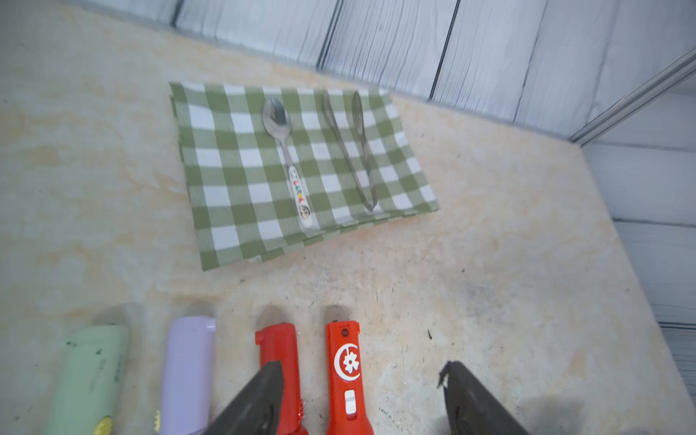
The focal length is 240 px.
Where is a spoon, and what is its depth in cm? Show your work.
Position in the image: (276, 118)
Edges: (269, 98), (308, 227)
Size in pixels = sqrt((308 - 269)^2 + (227 - 98)^2) = 135 px
Physical size: about 17.7 cm
Depth = focal length * physical size / size in pixels = 240 * 17.7 / 135 = 31.5 cm
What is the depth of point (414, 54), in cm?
42.0
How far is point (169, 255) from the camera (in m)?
0.252
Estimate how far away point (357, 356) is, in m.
0.248
